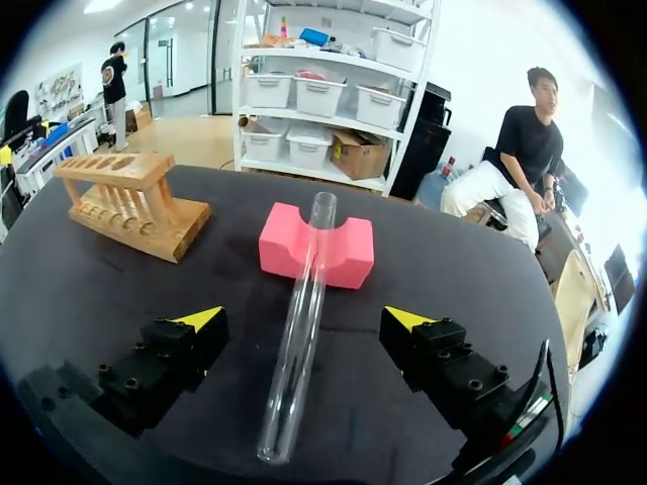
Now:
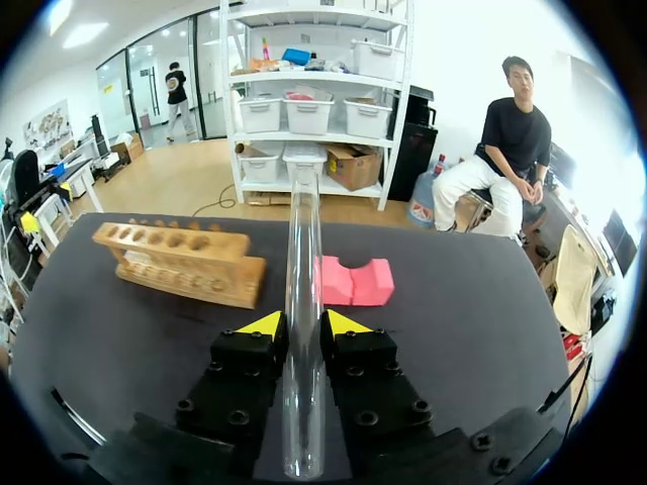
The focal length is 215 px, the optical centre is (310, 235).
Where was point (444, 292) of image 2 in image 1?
[447, 286]
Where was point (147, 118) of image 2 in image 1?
[159, 89]
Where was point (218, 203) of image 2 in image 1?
hidden
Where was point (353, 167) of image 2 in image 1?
[358, 155]
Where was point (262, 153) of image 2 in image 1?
[266, 129]
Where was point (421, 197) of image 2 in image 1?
[425, 197]
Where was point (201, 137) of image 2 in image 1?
[210, 113]
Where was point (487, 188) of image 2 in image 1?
[498, 198]
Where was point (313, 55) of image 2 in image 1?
[332, 38]
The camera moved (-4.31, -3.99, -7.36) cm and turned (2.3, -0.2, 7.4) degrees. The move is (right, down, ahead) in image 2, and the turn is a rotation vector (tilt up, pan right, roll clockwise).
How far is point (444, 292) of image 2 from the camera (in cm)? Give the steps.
Same point in image 1: (447, 286)
Lens distortion: too large to triangulate
Estimated depth ≈ 25.0 cm
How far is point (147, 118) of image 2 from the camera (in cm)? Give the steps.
Same point in image 1: (159, 89)
Lens distortion: too large to triangulate
Estimated depth ≈ 296.9 cm
